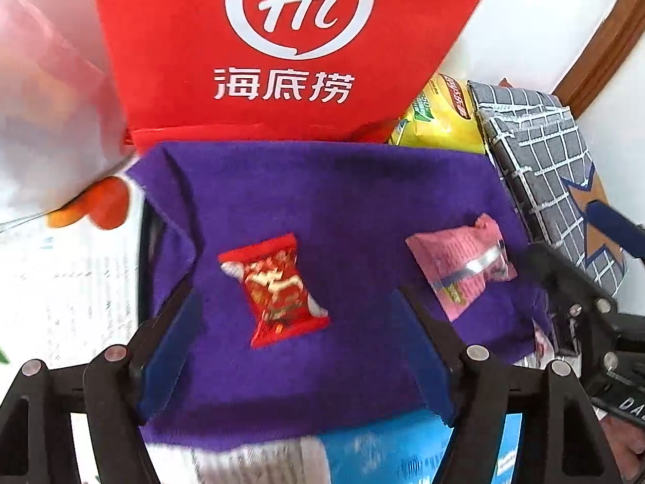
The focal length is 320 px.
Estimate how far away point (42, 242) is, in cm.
19.8
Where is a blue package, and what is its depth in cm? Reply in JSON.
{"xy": [405, 467], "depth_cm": 12.3}
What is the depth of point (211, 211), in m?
0.241
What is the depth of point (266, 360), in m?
0.195
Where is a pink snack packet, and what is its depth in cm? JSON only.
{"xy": [464, 272], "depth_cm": 22.2}
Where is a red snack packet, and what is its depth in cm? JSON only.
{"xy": [274, 290], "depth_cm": 19.9}
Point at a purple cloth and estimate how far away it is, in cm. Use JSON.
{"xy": [328, 200], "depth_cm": 26.6}
